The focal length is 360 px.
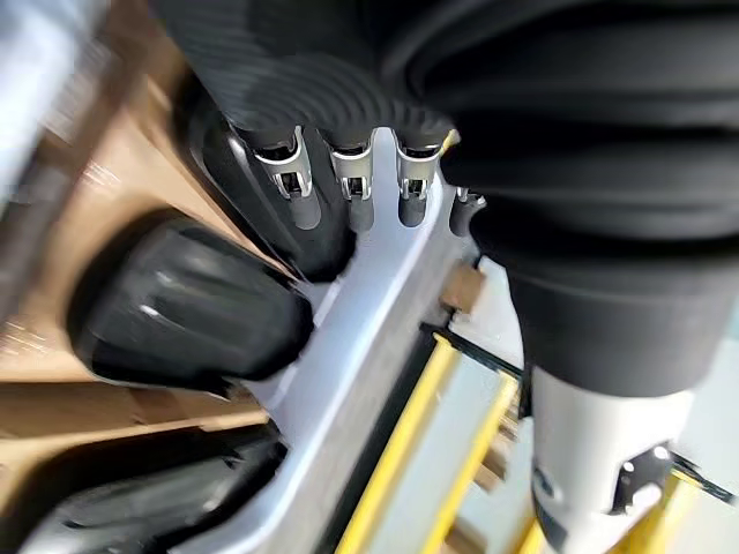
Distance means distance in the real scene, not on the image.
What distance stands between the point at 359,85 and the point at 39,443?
0.295m

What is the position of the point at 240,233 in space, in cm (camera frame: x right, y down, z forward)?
(-12.4, -5.8, 32.8)

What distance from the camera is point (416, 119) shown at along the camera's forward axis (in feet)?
0.283

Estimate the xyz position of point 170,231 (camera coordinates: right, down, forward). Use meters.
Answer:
(-0.152, -0.048, 0.267)

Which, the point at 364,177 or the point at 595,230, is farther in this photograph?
the point at 364,177

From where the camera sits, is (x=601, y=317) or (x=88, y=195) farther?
(x=88, y=195)

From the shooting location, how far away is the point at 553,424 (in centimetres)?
6.7

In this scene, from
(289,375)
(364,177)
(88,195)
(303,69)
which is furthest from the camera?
(289,375)

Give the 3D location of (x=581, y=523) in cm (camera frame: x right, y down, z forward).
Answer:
(3.8, 4.3, 6.8)

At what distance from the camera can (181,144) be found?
254mm

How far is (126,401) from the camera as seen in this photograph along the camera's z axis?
0.298m

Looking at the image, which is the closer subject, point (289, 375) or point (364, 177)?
point (364, 177)

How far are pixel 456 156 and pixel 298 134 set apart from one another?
7.4cm

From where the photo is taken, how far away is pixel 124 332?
270 mm

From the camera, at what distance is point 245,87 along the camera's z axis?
7.9 cm

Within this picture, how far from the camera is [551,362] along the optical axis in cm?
6.3

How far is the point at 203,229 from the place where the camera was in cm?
28.8

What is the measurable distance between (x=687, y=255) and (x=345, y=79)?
0.216 feet

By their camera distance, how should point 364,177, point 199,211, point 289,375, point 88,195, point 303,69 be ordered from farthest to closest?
point 289,375, point 199,211, point 88,195, point 364,177, point 303,69

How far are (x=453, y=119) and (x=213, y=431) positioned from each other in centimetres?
38.5

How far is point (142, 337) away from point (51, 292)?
2.68 inches

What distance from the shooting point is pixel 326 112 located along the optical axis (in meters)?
0.084

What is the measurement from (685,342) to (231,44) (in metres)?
0.090
